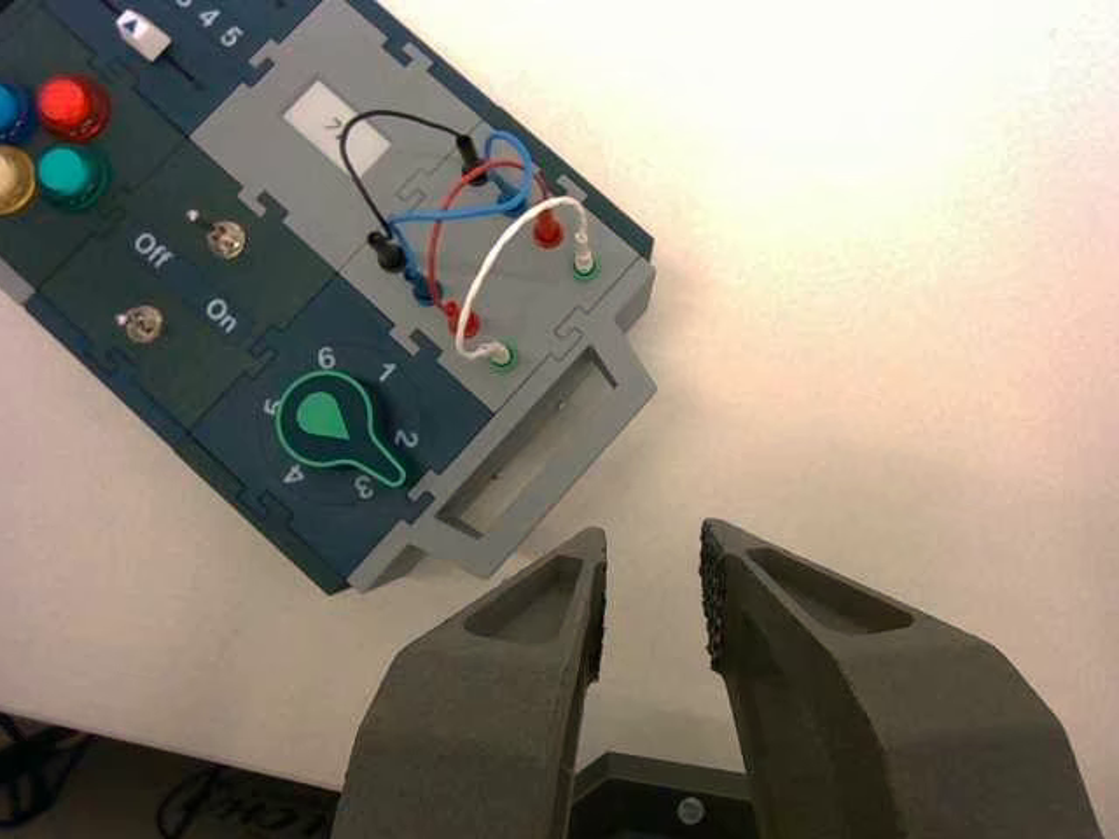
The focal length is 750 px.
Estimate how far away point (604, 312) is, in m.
0.34
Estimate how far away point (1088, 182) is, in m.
0.43
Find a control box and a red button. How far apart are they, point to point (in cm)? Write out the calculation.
Control box: at (118, 144), depth ≈ 34.8 cm
Red button: at (72, 97), depth ≈ 34.1 cm
Offset in the image plane ≈ 2.5 cm
Depth offset = 34.8 - 34.1 = 0.7 cm
Total distance = √(offset in the image plane² + depth offset²) = √(2.5² + 0.7²) = 2.6 cm
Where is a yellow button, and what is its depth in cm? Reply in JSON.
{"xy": [0, 166], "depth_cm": 33.9}
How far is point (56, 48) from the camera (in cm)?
35.2
